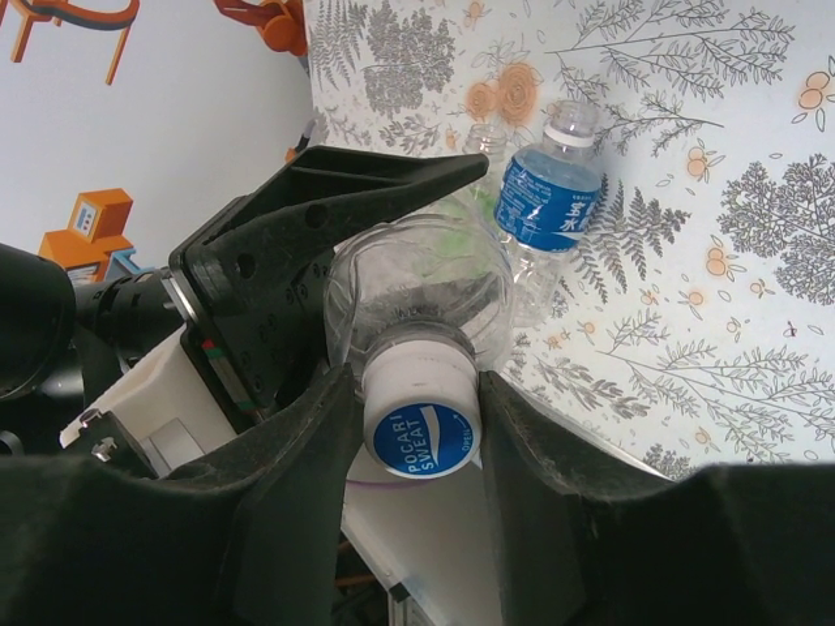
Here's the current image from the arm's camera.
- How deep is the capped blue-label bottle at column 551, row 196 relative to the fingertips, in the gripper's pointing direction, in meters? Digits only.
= 0.180
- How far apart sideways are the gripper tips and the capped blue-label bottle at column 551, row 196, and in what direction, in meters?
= right: 0.083
